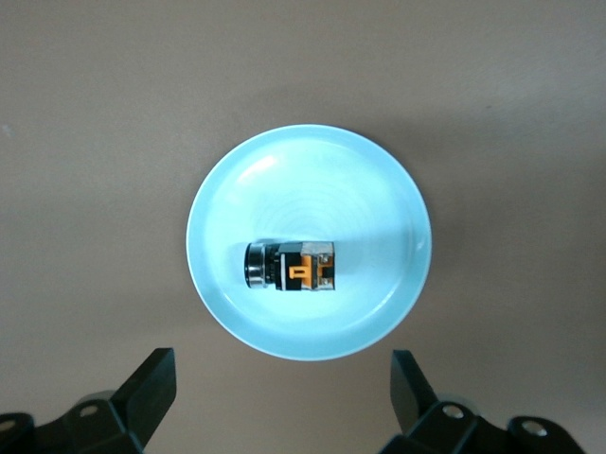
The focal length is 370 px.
How far should I advance the hand so its fingertips are level with the light blue plate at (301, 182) (centimetres)? No need to be exact. Leave out the unit. Answer: 12
As the gripper's camera sees it, which way, up or down, to aim at the light blue plate? Answer: up
